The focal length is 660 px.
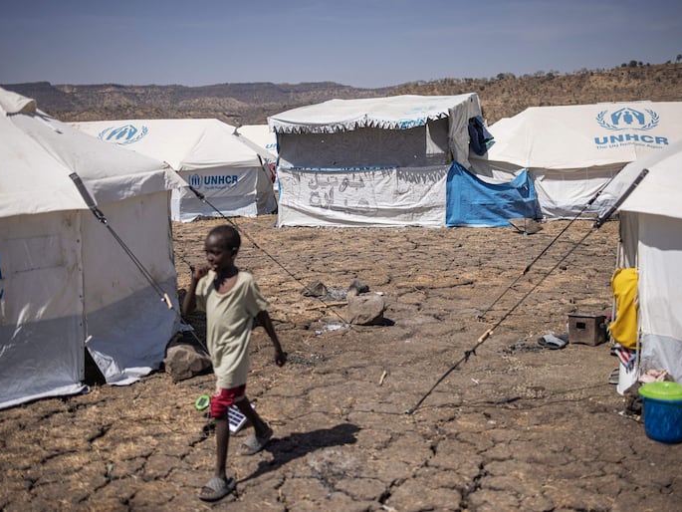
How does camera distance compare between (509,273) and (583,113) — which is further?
(583,113)

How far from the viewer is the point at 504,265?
10459mm

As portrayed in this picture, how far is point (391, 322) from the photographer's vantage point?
742cm

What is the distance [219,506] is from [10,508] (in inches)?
46.3

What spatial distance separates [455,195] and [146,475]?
451 inches

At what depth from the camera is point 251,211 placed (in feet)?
57.7

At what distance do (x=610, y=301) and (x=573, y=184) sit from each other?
7515 mm

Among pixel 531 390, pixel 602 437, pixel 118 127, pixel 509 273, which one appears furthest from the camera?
pixel 118 127

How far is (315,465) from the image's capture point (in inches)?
162

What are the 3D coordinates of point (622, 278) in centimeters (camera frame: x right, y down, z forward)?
(222, 18, 520)

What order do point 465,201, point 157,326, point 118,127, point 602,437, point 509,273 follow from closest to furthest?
1. point 602,437
2. point 157,326
3. point 509,273
4. point 465,201
5. point 118,127

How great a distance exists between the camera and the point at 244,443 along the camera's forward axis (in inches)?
169

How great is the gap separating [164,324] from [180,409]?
1.66m

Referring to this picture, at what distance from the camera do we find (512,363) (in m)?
6.01

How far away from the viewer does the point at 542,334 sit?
685 centimetres

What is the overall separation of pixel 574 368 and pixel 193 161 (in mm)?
12967

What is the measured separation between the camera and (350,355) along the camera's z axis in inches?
249

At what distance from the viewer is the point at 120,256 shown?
610 cm

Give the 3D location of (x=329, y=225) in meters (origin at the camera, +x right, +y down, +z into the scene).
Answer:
(-0.28, -0.71, 15.47)

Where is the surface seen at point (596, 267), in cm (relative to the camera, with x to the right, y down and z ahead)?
(392, 17, 1012)

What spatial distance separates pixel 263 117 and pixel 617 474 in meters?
56.8

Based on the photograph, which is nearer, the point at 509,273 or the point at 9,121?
the point at 9,121

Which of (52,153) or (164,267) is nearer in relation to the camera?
(52,153)
